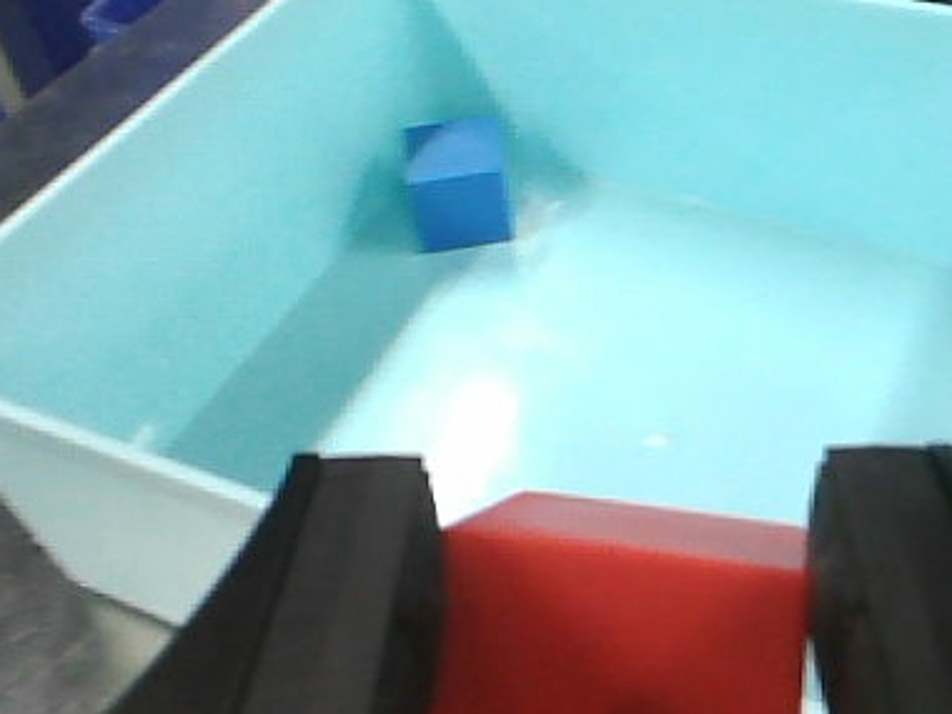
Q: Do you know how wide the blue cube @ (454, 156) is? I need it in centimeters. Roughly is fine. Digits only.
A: 3
